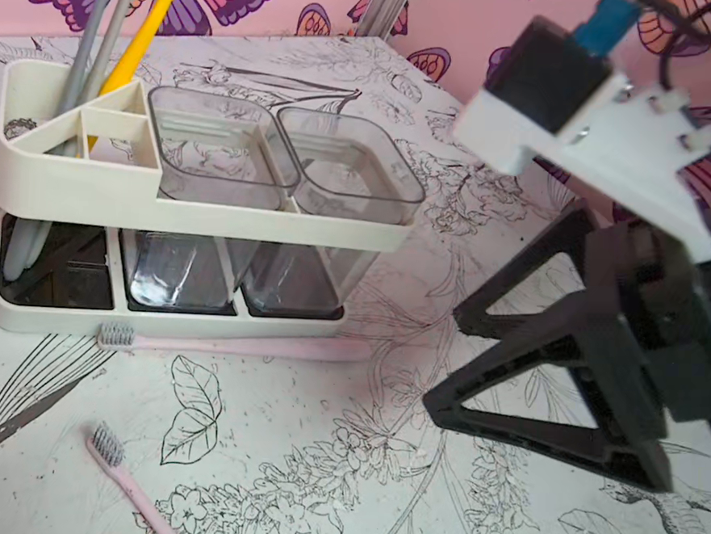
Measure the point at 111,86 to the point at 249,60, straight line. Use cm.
38

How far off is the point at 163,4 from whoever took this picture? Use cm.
25

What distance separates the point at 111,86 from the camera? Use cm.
26

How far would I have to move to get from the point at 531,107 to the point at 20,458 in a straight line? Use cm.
25

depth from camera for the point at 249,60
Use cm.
61

